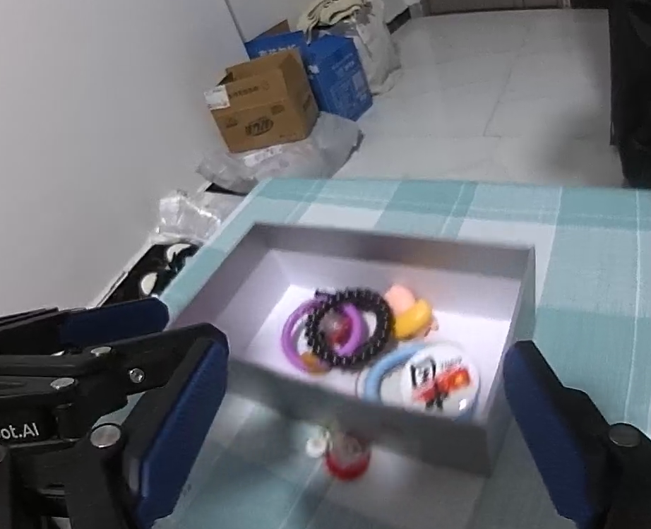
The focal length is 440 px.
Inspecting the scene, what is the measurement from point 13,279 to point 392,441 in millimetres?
1028

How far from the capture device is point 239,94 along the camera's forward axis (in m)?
1.125

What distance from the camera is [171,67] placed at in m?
1.109

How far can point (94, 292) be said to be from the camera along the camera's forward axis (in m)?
1.050

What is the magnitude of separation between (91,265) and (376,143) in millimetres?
908

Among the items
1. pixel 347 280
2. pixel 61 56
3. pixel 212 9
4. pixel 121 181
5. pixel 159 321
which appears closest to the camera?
pixel 159 321

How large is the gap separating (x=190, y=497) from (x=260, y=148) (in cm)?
111.5

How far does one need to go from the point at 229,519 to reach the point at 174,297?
0.205m

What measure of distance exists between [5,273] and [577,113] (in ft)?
5.255

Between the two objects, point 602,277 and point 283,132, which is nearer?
point 602,277

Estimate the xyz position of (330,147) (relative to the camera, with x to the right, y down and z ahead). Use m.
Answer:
(0.013, -0.331, 1.205)

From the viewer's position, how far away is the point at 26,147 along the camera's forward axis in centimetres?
82.9

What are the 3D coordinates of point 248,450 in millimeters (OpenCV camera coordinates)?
(-46, 108, 235)

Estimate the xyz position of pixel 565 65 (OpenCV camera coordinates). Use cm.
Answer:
(87.8, -72.8, 130.8)

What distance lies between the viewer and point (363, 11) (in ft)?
4.421

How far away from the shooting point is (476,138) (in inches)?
45.12

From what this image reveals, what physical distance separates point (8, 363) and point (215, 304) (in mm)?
164

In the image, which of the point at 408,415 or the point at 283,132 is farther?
the point at 283,132

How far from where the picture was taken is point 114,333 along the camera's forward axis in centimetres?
19.8

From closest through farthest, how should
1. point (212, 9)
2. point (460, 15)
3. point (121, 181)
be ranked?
point (121, 181)
point (212, 9)
point (460, 15)

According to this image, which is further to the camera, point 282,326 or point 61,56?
point 61,56

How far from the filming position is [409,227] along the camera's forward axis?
33.0 cm

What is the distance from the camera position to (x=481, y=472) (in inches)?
6.91
